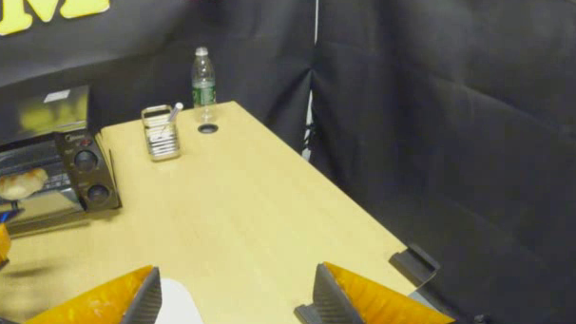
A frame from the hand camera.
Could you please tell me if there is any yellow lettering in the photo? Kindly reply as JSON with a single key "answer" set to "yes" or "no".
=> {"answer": "yes"}
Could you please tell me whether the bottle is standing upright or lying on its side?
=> Standing upright
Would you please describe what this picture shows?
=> A light wooden table in front of black curtains holds a toaster oven, a metal container and a bottle, with orange and black gripper fingers visible at the bottom.
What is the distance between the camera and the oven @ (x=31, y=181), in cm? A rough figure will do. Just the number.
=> 38
